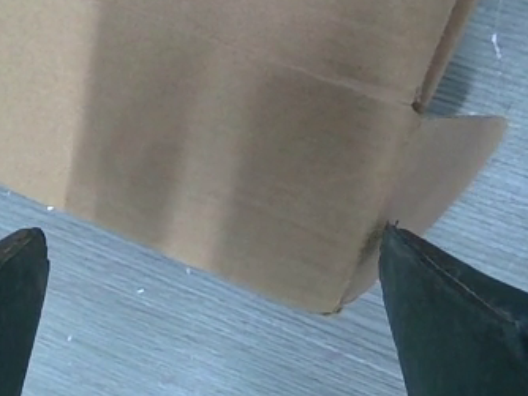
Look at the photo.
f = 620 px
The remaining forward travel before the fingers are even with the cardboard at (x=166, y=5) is 0.028m.
